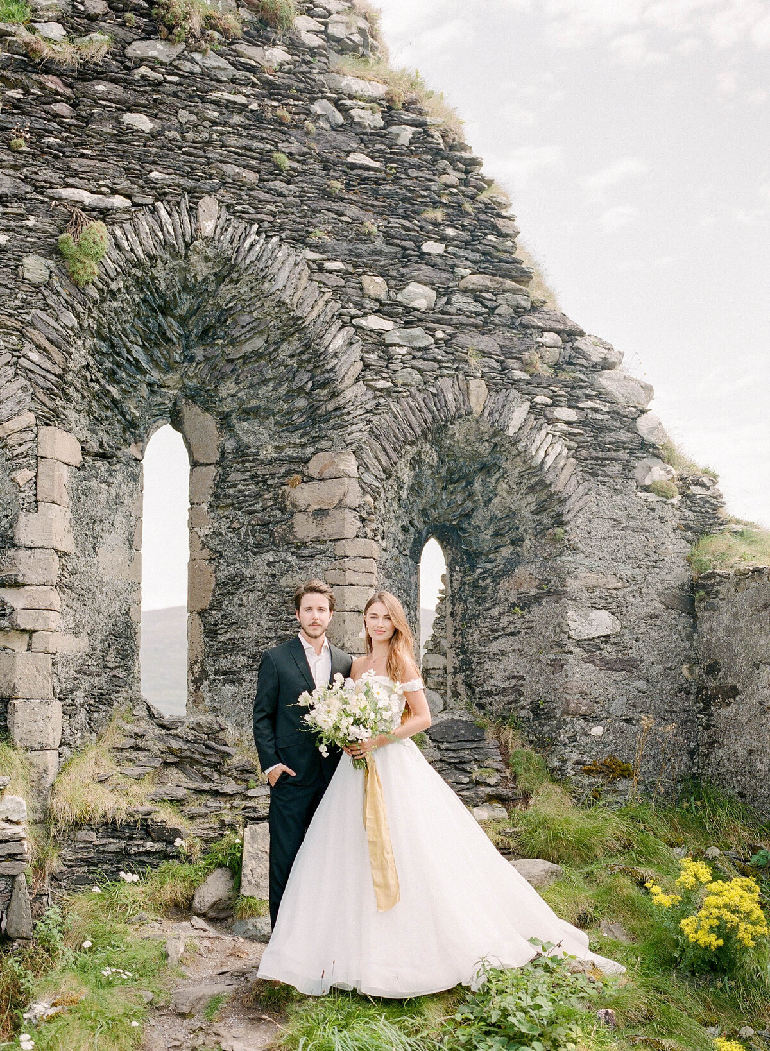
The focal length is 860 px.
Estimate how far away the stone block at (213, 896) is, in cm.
596.5
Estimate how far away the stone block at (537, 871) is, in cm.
633.2
